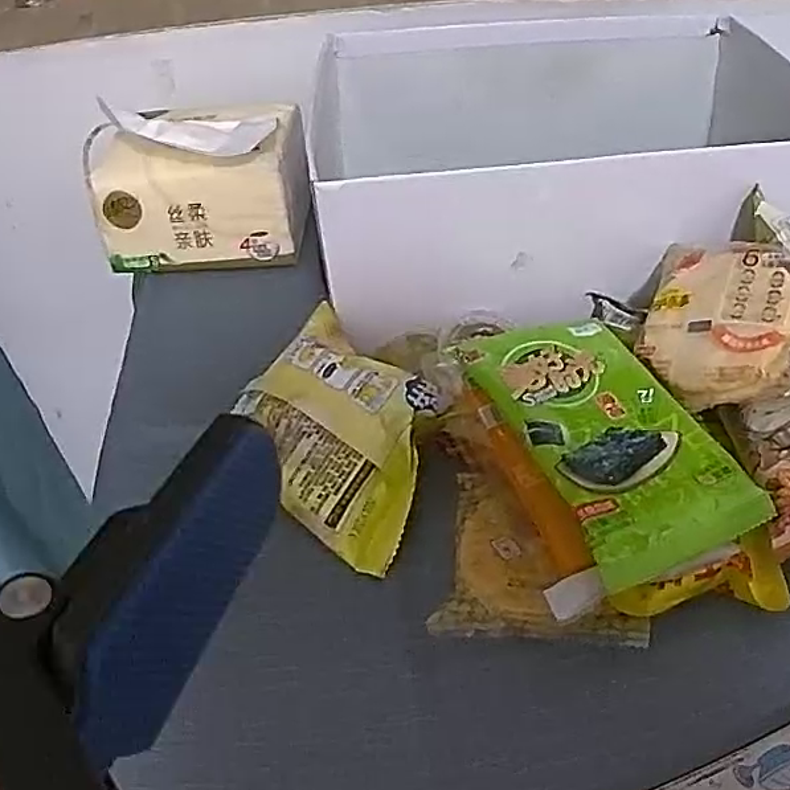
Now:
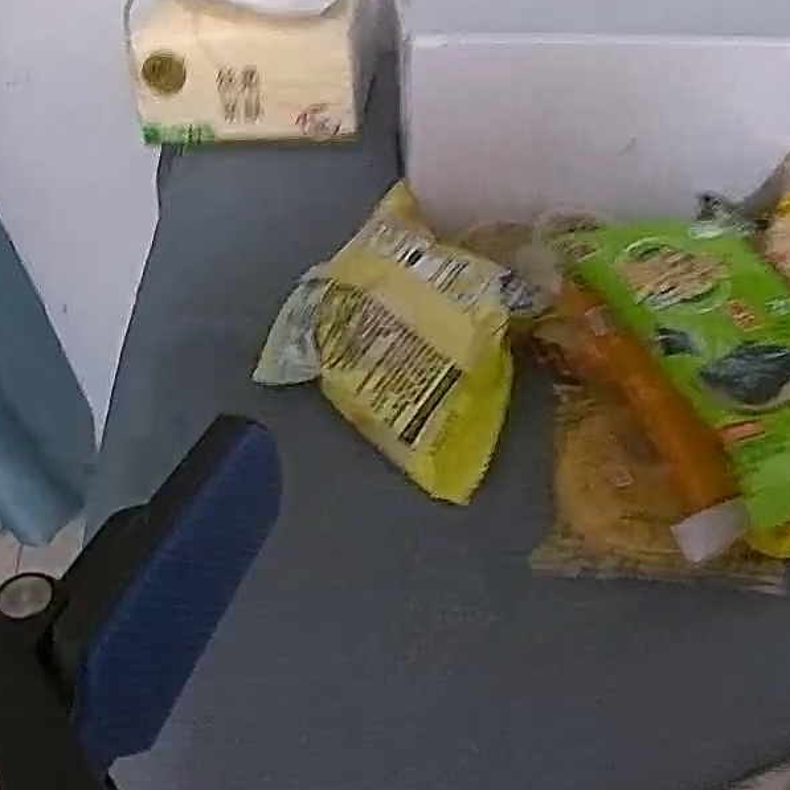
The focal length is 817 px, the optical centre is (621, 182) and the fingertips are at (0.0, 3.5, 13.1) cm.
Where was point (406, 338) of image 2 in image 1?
[325, 439]
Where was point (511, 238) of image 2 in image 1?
[419, 347]
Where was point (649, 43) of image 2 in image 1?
[529, 168]
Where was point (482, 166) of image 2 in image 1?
[391, 285]
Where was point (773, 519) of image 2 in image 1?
[627, 584]
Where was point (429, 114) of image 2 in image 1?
[338, 246]
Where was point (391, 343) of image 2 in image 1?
[312, 443]
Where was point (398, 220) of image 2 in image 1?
[320, 337]
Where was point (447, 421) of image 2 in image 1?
[365, 508]
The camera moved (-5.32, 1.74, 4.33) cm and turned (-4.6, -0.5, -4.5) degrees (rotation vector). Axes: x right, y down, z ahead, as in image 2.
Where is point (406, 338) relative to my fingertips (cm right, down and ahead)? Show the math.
Match in image 1: (325, 439)
Lens distortion: too large to triangulate
Depth by eye ≈ 28.8 cm
Right of the camera ≈ -7.9 cm
Down from the camera ≈ 5.7 cm
From the fingertips = (right, down, depth) - fingertips = (-7.9, 5.7, 28.8) - (0.0, 3.5, 13.1) = (-7.9, 2.2, 15.7) cm
Would closing now pinch that exact spot? no
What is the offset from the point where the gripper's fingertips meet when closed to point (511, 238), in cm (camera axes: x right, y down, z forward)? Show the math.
Match in image 1: (419, 347)
Lens distortion: too large to triangulate
Depth by eye ≈ 34.9 cm
Right of the camera = (x - centre x) * depth / focal length = (511 - 621) * 34.9 / 817 = -4.7 cm
Down from the camera = (y - centre y) * depth / focal length = (238 - 182) * 34.9 / 817 = 2.4 cm
From the fingertips = (right, down, depth) - fingertips = (-4.7, 2.4, 34.9) - (0.0, 3.5, 13.1) = (-4.7, -1.1, 21.8) cm
Would closing now pinch that exact spot? no
